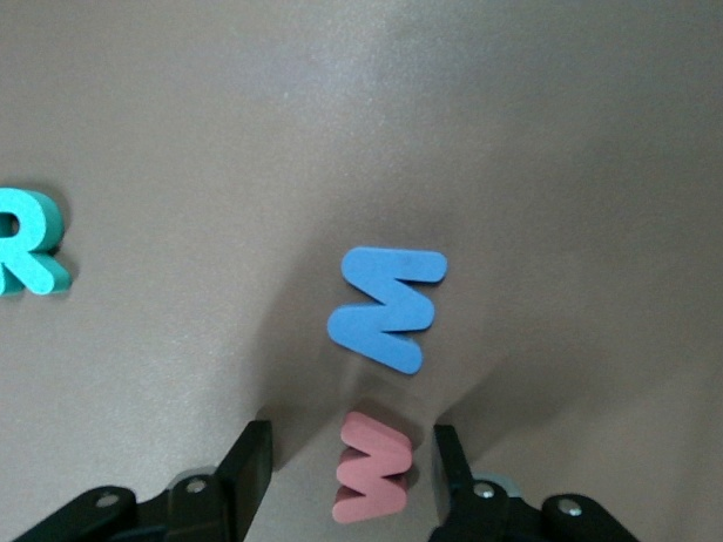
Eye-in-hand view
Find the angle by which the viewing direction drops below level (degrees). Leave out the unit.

83

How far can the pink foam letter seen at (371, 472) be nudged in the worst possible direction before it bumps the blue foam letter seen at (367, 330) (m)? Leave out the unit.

0.02

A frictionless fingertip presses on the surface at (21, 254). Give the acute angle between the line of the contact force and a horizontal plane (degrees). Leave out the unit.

89

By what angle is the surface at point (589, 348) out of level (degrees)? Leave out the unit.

0

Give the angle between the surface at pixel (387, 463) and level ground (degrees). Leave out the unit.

2

